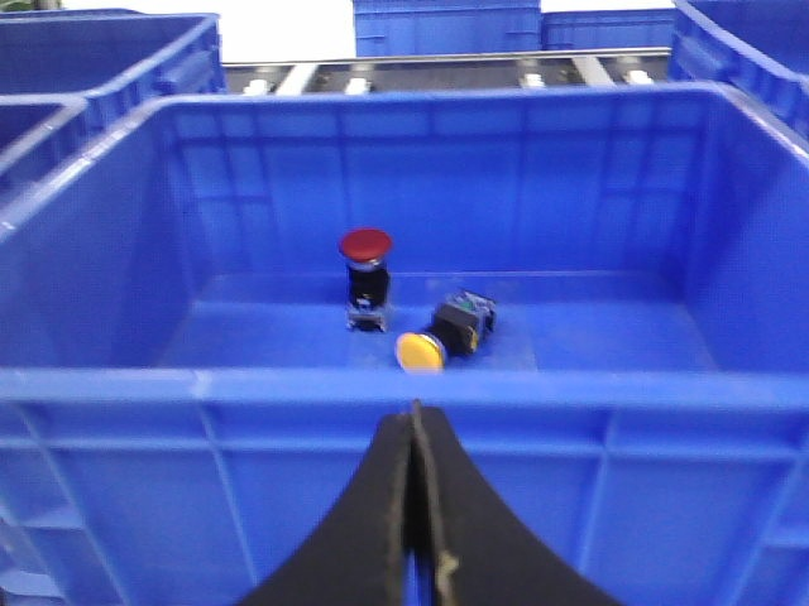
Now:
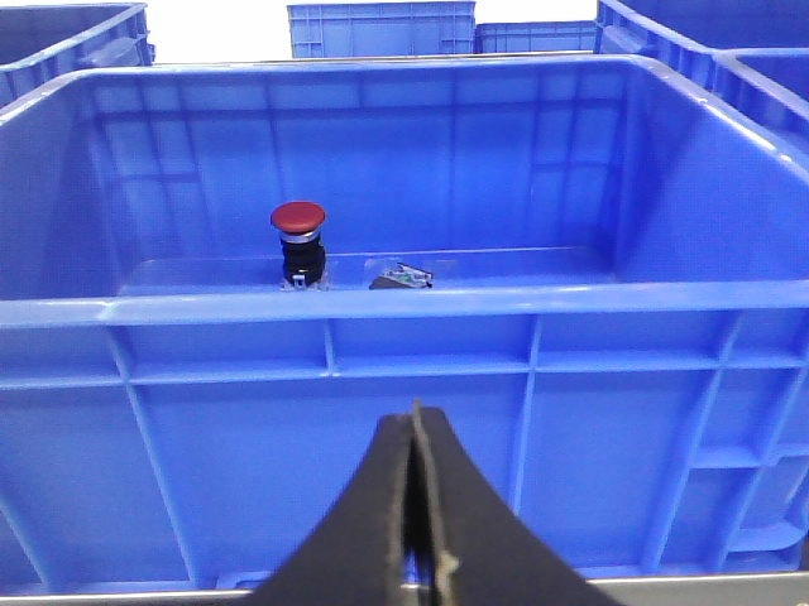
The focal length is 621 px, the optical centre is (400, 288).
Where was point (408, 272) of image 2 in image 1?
[471, 298]
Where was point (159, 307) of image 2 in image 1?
[246, 380]
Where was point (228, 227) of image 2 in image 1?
[296, 247]
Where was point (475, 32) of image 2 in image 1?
[541, 22]
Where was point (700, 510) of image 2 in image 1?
[769, 582]
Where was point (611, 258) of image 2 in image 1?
[681, 288]
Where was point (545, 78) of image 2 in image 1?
[619, 107]
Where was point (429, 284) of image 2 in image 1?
[492, 313]
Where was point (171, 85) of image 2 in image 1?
[247, 113]
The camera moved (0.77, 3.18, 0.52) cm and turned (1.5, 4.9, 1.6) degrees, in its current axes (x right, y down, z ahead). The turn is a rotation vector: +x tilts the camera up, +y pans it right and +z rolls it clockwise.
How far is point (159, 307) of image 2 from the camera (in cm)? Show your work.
In image 1: (246, 380)
Lens distortion: small
With the camera's turn undone = (246, 380) rotated by (-1.5, -4.9, -1.6) degrees = (190, 404)
Parallax in y = 404 − 307 = 97 px
Pixels from centre = 404 − 288 = 116 px
Depth = (focal length × move down − pixels from centre × move ahead) ÷ parallax = (621 × 3.18 − 116 × 0.52) ÷ 97 = (1974.78 − 60.32) ÷ 97 = 1914.46 ÷ 97 = 19.7 cm
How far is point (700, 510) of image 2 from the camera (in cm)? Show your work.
In image 1: (769, 582)
Lens distortion: small
With the camera's turn undone = (769, 582) rotated by (-1.5, -4.9, -1.6) degrees = (712, 579)
Parallax in y = 579 − 510 = 69 px
Pixels from centre = 579 − 288 = 291 px
Depth = (focal length × move down − pixels from centre × move ahead) ÷ parallax = (621 × 3.18 − 291 × 0.52) ÷ 69 = (1974.78 − 151.32) ÷ 69 = 1823.46 ÷ 69 = 26.4 cm
